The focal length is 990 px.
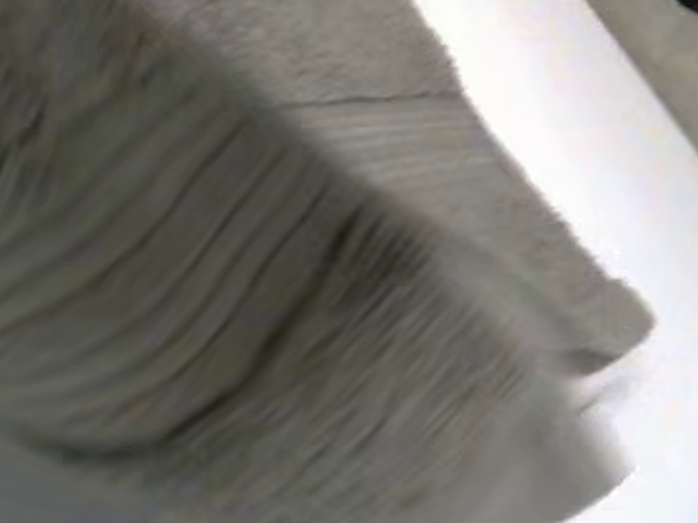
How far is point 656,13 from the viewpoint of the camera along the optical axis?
1.985ft

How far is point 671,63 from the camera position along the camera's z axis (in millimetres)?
605

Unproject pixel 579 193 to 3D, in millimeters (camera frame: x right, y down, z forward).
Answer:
(93, -28, 406)

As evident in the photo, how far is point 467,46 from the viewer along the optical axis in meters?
0.411

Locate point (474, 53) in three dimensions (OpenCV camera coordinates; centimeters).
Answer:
(5.2, -8.7, 41.3)

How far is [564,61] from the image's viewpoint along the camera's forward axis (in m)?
0.510

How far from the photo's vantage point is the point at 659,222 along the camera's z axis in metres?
0.464

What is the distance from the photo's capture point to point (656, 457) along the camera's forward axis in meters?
0.315

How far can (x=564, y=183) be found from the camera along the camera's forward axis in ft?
1.316

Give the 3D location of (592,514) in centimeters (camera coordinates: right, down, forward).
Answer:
(6.4, 6.7, 26.6)

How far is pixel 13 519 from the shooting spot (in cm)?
14.8

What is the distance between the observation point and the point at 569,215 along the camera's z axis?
0.383 metres
